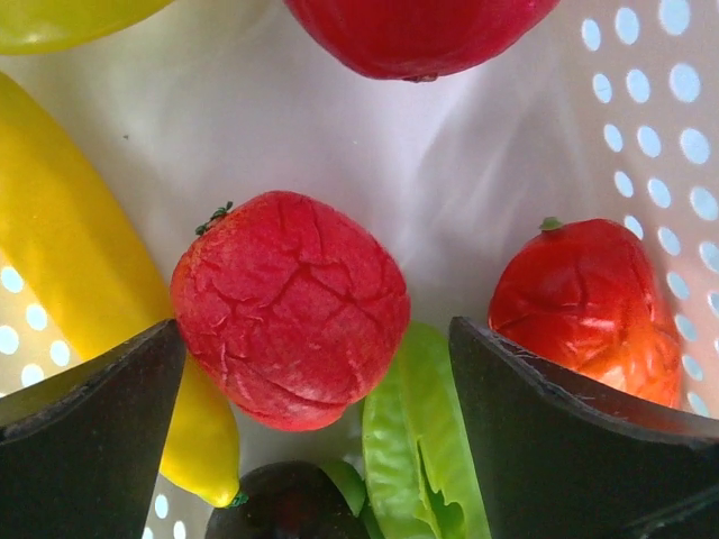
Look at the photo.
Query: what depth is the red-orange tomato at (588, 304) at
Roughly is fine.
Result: That's 14 cm.
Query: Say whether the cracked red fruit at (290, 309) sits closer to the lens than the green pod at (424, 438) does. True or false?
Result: true
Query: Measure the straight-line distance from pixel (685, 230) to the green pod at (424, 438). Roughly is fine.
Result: roughly 10 cm
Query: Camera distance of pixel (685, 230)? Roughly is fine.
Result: 13 cm, roughly.
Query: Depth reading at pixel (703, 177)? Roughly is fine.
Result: That's 12 cm.
